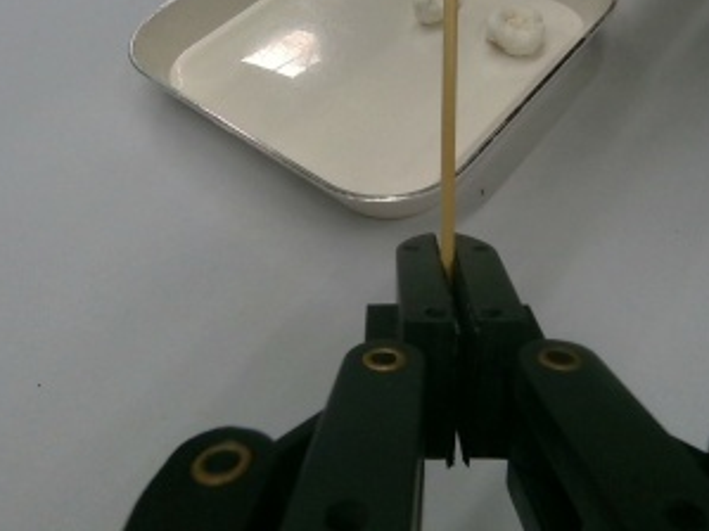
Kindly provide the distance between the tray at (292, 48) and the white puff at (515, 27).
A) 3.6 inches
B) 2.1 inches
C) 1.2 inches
A) 3.6 inches
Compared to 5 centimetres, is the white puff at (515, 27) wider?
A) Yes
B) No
B) No
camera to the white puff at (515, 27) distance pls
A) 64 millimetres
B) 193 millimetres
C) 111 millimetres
B) 193 millimetres
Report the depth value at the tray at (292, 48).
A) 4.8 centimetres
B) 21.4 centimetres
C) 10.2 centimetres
B) 21.4 centimetres
